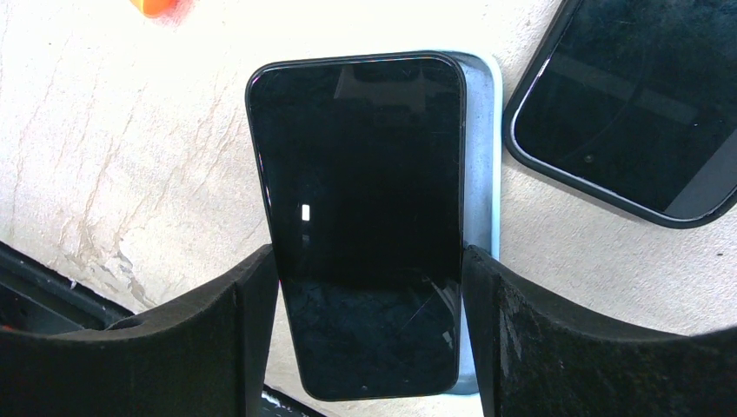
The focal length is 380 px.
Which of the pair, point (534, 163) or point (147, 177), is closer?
point (534, 163)

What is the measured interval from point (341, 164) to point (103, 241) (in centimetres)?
16.4

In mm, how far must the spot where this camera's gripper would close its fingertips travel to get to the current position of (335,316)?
29

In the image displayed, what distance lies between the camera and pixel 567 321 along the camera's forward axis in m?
0.076

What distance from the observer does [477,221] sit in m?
0.148

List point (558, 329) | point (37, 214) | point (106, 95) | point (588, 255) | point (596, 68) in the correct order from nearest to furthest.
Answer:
1. point (558, 329)
2. point (596, 68)
3. point (588, 255)
4. point (106, 95)
5. point (37, 214)

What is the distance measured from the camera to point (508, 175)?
13.9 cm

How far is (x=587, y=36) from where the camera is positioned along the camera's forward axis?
108 millimetres

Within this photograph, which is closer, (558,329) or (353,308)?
(558,329)

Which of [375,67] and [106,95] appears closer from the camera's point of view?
[375,67]

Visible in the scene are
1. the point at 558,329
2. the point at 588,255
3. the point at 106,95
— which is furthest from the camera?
the point at 106,95

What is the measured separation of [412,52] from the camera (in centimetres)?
11.9

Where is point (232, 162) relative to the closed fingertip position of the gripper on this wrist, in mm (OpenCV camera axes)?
(-62, -38, 18)

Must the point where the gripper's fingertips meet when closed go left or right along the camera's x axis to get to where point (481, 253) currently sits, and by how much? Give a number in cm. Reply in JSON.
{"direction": "right", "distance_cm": 3.9}

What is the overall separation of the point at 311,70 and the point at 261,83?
1.7 centimetres

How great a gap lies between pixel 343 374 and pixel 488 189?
97mm

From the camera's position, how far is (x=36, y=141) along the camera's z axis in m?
0.192

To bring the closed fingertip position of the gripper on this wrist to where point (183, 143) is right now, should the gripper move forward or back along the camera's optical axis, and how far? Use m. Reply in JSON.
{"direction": "forward", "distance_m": 0.020}

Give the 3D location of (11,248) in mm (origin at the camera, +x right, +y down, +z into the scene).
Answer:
(-227, 21, 233)

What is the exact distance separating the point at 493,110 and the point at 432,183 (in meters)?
0.033

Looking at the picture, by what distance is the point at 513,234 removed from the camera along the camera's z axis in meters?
0.147

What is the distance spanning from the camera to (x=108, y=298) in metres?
0.227

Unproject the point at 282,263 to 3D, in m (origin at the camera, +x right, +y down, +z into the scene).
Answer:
(-0.035, 0.019, 0.143)

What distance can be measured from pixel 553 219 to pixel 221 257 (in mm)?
154

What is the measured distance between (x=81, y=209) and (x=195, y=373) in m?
0.181

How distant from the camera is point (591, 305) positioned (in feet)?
0.494

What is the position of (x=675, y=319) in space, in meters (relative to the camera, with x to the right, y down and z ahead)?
(0.116, 0.040, 0.144)
